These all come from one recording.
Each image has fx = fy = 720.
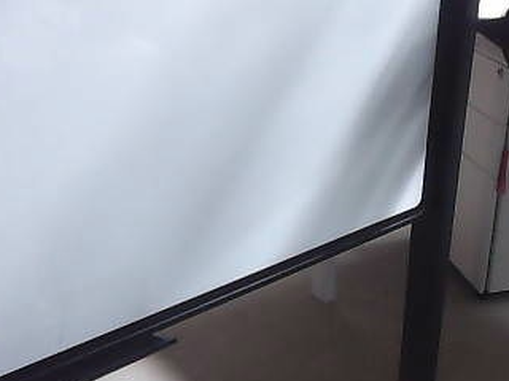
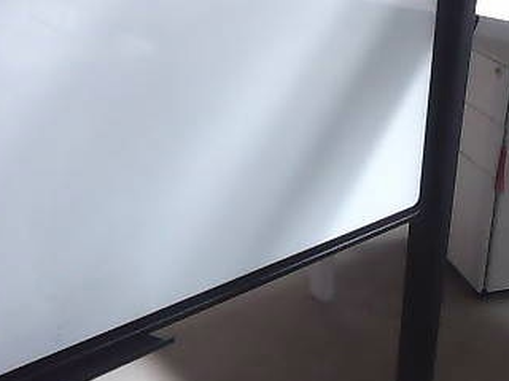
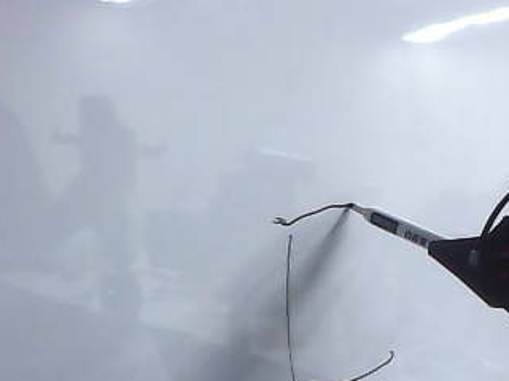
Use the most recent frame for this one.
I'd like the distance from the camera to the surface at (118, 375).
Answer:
approx. 48.0cm
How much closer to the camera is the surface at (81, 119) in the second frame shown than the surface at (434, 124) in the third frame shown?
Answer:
16.8cm
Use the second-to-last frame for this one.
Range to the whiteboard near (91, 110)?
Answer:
approx. 46.5cm
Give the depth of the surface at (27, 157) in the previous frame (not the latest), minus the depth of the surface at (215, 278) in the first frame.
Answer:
-12.3cm
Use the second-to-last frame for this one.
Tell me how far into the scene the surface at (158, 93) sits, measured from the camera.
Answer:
approx. 49.0cm
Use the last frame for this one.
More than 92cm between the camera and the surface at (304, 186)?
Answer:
no
